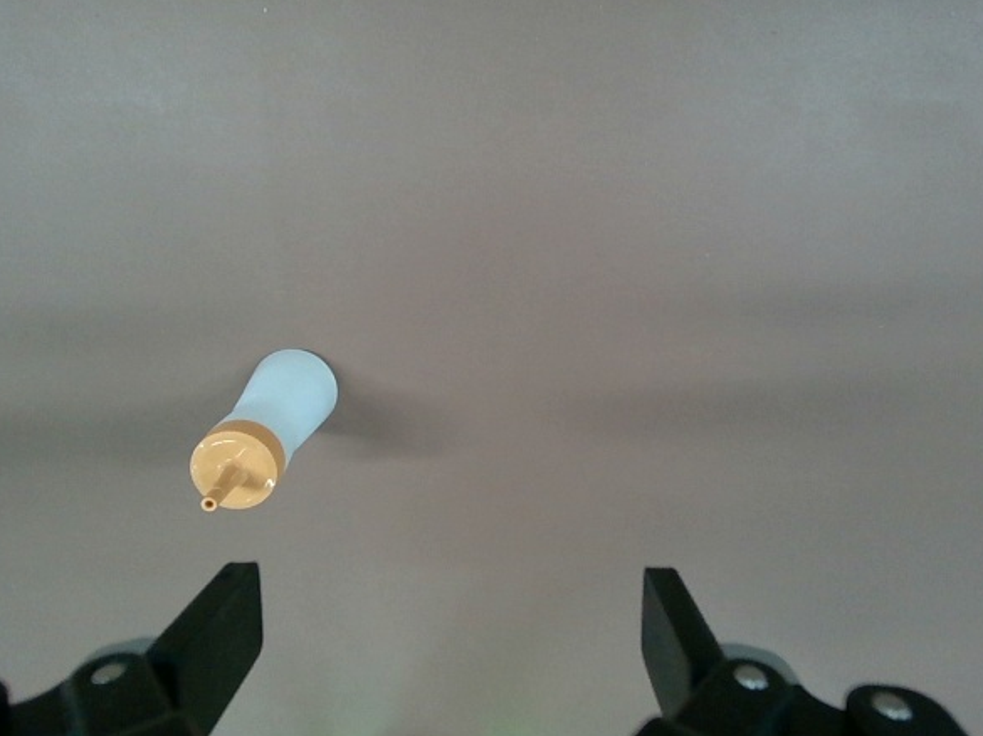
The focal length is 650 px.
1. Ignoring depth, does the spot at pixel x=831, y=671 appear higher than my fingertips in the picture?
no
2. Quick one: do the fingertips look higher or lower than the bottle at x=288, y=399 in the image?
lower
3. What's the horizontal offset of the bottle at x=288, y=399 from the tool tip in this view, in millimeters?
left: 135
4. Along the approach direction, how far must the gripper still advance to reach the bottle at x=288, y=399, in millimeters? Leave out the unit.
294
